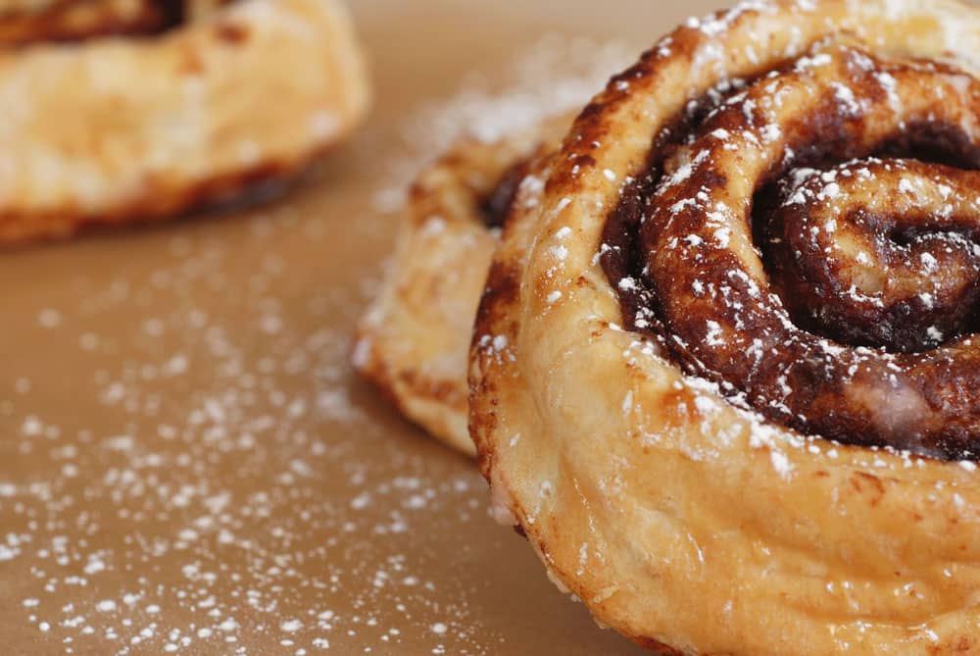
### Give an estimate of the distance between the cinnamon roll at (445, 279) and point (868, 474). Report lengths in cm. Round it.
7 centimetres

### i need the depth for the cinnamon roll at (445, 279)
Report lengths in cm. Round it.
24 centimetres

### How much greater is the camera distance to point (246, 20) than to point (911, 99)? Report lengths in cm. Round it.
8 centimetres

### what is distance of point (710, 108) to the camera
Report lengths in cm. Round it.
21 centimetres

### What distance is point (868, 474) from the camera at? Report lengths in cm. Round it.
19 centimetres

